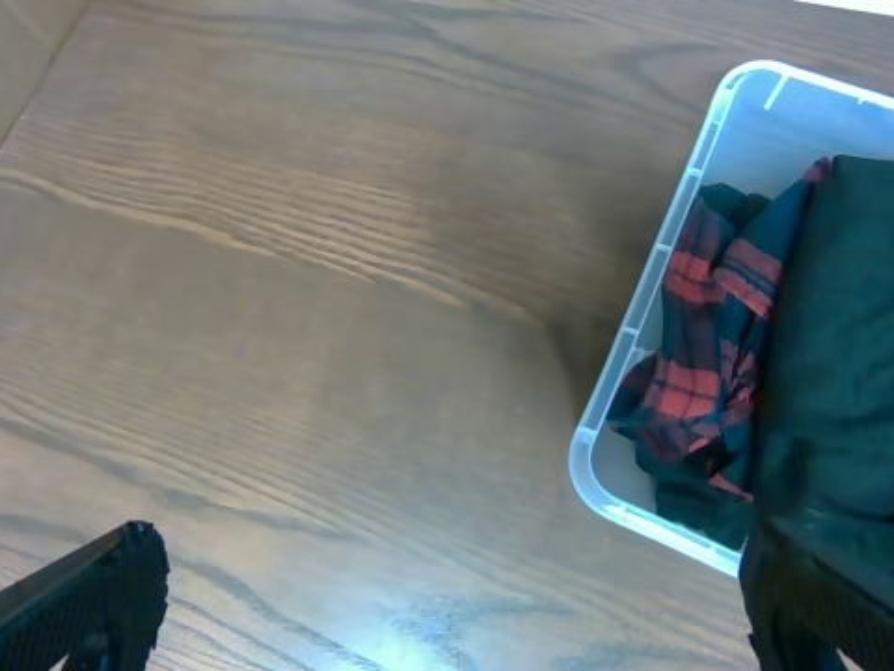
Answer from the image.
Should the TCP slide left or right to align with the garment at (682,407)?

The answer is right.

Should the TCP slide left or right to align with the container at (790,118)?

The answer is right.

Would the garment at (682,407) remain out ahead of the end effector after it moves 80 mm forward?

Yes

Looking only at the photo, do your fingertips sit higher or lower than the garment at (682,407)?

The fingertips are lower in the photo.

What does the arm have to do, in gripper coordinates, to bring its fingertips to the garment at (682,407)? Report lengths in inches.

It's 5 in to the right, 4 in down and 7 in forward in the gripper's frame.

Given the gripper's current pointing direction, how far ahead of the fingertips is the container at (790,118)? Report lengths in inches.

It's 12 in.

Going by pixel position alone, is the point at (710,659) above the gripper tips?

No.

